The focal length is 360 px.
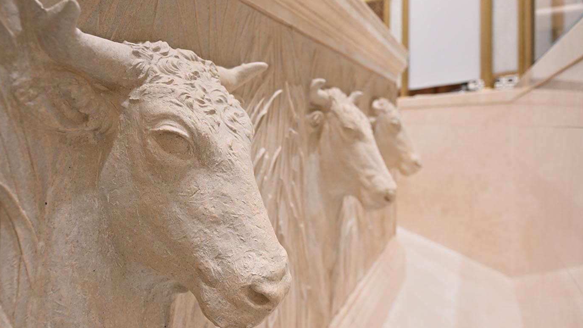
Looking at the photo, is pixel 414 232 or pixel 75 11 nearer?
pixel 75 11

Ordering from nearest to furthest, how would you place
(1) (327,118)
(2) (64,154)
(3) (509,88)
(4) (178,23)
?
(2) (64,154)
(4) (178,23)
(1) (327,118)
(3) (509,88)

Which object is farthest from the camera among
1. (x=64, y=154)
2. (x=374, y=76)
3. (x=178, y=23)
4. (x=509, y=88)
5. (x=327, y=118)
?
(x=509, y=88)

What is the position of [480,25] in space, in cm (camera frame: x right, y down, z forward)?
(205, -150, 395)

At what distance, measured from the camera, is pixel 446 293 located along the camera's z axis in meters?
2.51

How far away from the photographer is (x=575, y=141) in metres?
1.33

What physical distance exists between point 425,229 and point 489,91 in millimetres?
1434

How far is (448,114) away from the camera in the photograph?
3458 mm

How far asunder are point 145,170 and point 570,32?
5.38ft

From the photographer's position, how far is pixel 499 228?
3.19 meters

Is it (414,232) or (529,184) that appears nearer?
(529,184)

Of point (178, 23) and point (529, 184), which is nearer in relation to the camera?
point (178, 23)

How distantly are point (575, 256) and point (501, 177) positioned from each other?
2.09 meters

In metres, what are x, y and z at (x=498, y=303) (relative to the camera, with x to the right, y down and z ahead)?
(1.43, 0.97, 2.50)

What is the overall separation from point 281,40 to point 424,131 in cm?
283

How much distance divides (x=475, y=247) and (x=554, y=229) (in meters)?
1.82

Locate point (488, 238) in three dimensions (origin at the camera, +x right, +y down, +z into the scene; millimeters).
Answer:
(1769, 671, 3242)

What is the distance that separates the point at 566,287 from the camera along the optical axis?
1.40 metres

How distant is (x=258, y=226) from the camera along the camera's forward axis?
0.58 m

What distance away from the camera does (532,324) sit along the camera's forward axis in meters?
1.95

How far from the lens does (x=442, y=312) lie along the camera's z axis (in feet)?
7.36

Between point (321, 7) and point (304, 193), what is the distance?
66cm

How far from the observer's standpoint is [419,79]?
4.58 m
